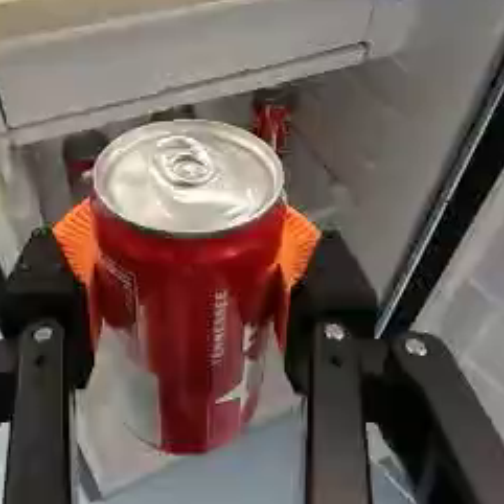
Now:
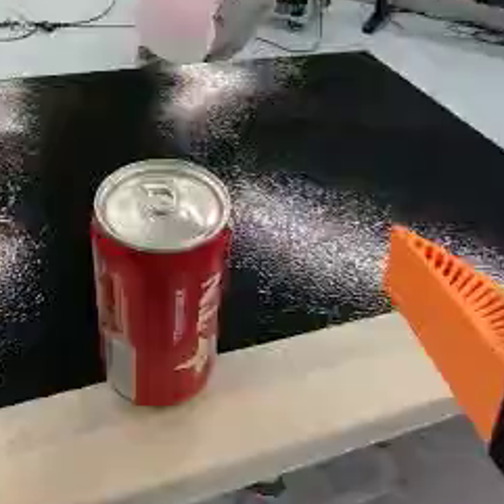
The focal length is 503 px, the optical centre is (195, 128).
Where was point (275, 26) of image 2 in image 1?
out of view
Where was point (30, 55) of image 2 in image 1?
out of view
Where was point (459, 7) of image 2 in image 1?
out of view
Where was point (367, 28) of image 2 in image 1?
out of view
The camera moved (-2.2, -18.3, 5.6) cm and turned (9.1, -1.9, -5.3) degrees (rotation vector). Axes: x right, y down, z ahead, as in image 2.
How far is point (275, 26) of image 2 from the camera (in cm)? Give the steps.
In image 1: out of view, so can't triangulate
Estimated depth ≈ 304.3 cm
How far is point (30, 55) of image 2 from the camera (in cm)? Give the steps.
In image 1: out of view, so can't triangulate
Estimated depth ≈ 242.7 cm
